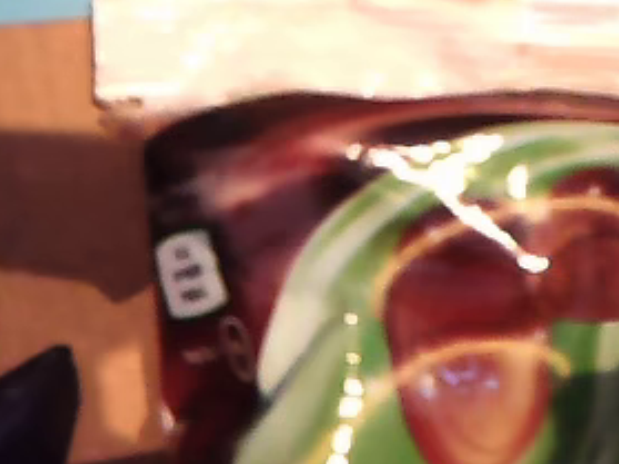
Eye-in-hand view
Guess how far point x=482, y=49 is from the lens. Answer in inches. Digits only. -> 5.8
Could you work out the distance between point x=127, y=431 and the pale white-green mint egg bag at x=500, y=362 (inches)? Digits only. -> 2.6
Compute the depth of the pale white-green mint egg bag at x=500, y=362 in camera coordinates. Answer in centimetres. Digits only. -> 12.2
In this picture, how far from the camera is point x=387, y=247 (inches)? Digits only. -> 4.8
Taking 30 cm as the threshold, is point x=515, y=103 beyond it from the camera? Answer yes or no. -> No
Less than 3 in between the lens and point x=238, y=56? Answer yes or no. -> No
